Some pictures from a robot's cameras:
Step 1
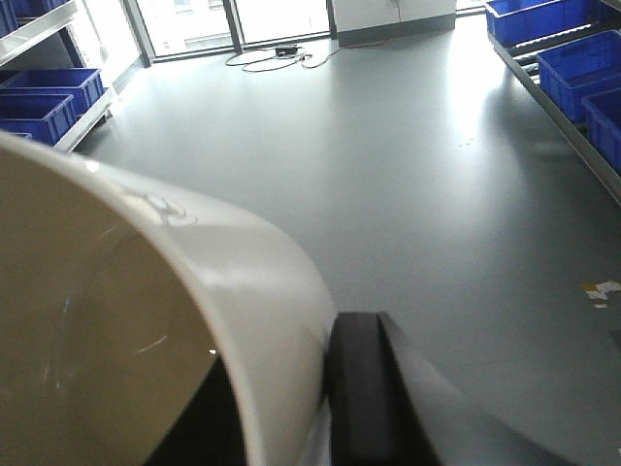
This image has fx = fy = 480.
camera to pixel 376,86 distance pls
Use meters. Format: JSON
{"estimate_m": 2.99}
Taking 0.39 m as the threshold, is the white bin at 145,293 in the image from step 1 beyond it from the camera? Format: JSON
{"estimate": false}
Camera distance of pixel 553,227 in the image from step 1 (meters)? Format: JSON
{"estimate_m": 1.65}
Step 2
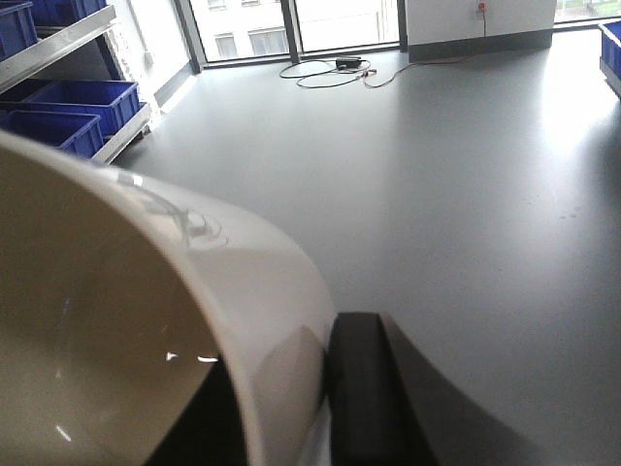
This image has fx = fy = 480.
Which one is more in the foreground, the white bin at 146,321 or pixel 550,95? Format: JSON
{"estimate": "white bin at 146,321"}
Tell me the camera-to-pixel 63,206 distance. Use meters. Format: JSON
{"estimate_m": 0.15}
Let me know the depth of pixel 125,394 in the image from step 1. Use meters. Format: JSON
{"estimate_m": 0.19}
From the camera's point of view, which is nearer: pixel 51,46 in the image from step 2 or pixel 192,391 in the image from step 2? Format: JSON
{"estimate": "pixel 192,391 in the image from step 2"}
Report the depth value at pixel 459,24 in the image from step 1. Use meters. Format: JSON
{"estimate_m": 3.68}
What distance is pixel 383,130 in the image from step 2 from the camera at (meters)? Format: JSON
{"estimate_m": 2.51}
